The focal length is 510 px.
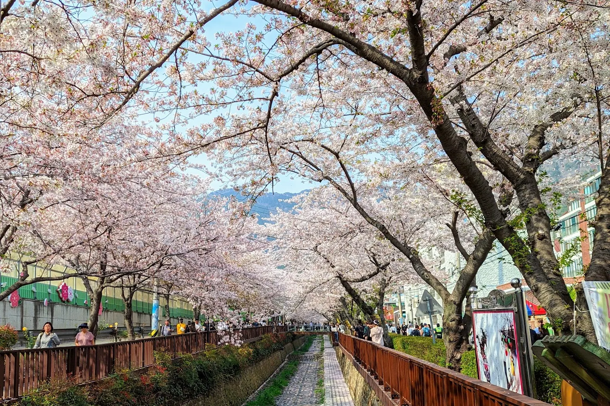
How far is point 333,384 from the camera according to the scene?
2297cm

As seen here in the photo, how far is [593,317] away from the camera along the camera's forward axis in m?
4.49

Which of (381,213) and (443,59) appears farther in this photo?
(381,213)

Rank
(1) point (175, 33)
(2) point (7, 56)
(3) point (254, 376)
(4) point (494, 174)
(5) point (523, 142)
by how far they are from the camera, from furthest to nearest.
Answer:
(3) point (254, 376), (4) point (494, 174), (5) point (523, 142), (2) point (7, 56), (1) point (175, 33)

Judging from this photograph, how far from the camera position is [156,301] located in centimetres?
2178

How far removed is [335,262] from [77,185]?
16.0 meters

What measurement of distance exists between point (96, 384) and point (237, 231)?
5.93m

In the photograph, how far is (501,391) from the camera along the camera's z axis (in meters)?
3.39

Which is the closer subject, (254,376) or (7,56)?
(7,56)

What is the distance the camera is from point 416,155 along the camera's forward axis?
44.1 feet

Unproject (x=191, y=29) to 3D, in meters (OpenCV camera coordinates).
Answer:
(-1.23, -1.88, 5.56)

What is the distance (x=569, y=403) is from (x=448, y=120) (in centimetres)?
404

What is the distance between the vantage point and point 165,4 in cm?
621

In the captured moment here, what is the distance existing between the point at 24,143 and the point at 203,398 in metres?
8.65

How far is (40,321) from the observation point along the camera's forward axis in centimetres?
2520

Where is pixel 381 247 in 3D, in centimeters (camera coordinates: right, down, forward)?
(324, 187, 2172)

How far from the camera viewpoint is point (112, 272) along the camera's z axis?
11.8m

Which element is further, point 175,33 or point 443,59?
point 443,59

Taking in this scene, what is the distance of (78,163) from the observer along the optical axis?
34.1 feet

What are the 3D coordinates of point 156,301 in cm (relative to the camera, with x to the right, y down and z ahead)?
(-629, 420, 2180)

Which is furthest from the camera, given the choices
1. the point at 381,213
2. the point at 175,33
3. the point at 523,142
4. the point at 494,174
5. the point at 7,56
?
the point at 381,213

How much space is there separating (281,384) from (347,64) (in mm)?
20116

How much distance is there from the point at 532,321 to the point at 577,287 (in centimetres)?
3197
